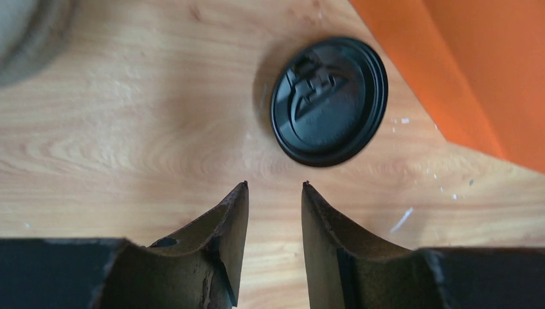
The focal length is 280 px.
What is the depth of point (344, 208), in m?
0.251
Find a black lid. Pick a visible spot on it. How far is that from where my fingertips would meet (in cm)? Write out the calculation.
Where the fingertips would meet: at (274, 189), depth ≈ 14.9 cm
Black lid: at (330, 93), depth ≈ 20.1 cm
Forward = object depth - fingertip depth = 20.1 - 14.9 = 5.2 cm
Right of the fingertips ≈ 3.9 cm
Down from the fingertips ≈ -6.4 cm
Total distance = √(forward² + right² + down²) = √(5.2² + 3.9² + (-6.4)²) = 9.1 cm
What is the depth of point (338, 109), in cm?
20.8
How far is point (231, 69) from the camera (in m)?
0.178
